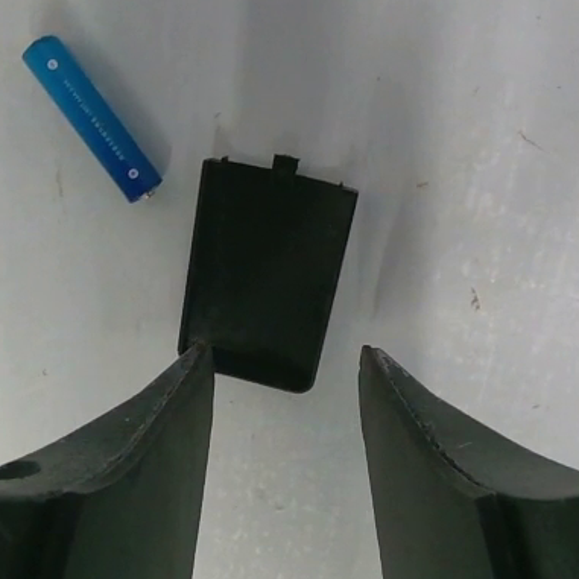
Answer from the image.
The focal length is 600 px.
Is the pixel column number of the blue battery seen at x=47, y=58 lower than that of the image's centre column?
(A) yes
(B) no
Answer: (A)
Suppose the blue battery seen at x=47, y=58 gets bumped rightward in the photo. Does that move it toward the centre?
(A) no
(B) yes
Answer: (B)
